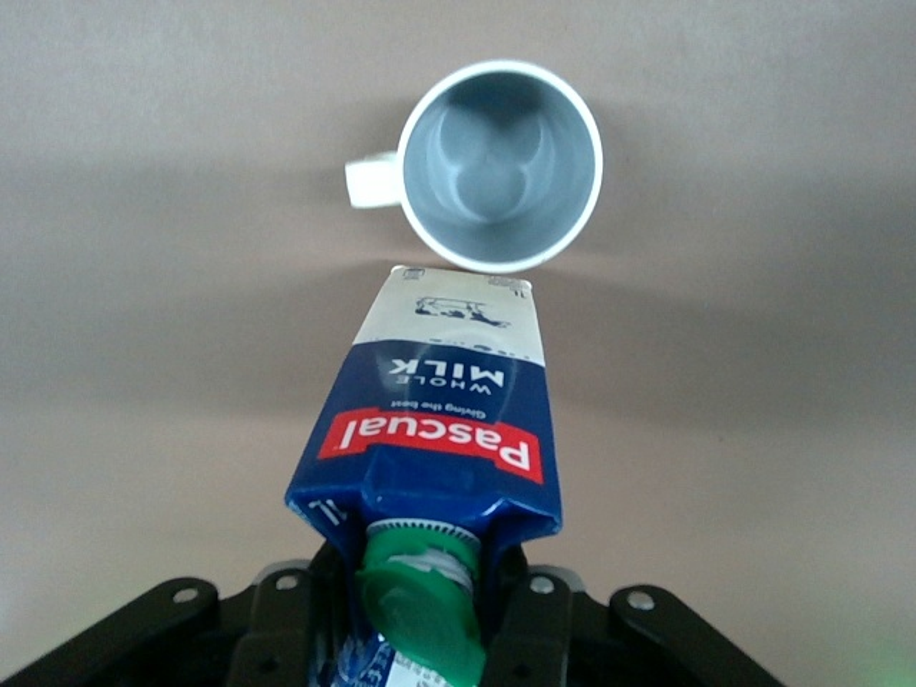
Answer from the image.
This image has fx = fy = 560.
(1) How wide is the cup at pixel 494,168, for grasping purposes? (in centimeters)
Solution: ~8.7 centimeters.
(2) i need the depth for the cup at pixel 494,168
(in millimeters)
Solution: ~308 millimeters.
